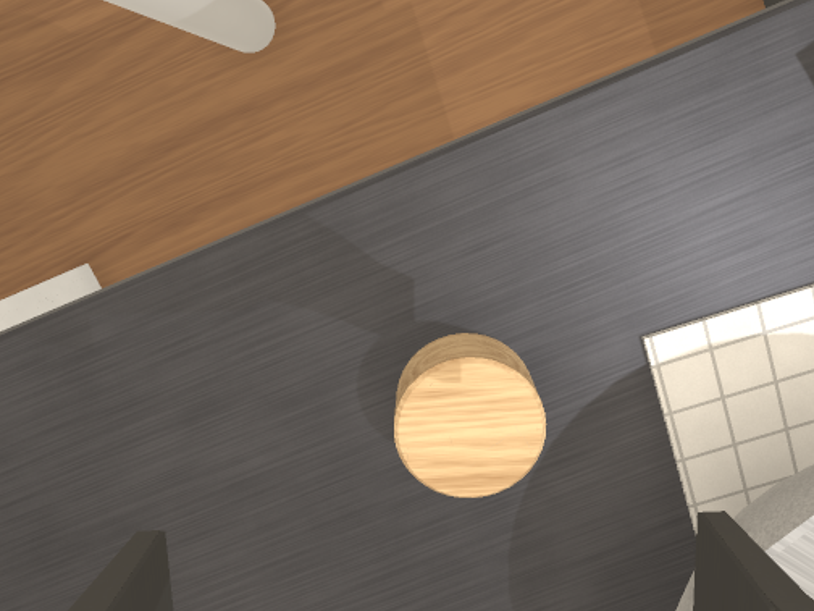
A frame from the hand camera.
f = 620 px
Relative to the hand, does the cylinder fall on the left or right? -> Right.
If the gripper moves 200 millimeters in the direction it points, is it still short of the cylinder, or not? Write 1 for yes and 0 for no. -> 0
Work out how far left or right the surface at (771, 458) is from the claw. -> 127 millimeters to the right.
